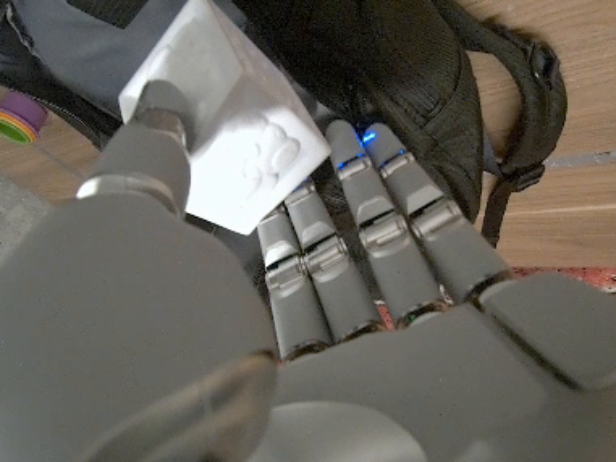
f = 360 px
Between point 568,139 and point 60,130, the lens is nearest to point 568,139.
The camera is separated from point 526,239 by 557 mm.
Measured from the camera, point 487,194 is 491 mm away.
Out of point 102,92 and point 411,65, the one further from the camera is point 102,92.
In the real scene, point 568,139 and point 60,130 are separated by 711 mm, point to point.
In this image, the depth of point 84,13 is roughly 309 mm.
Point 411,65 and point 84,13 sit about 271 mm from each other.
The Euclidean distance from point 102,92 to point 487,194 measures 483 mm.
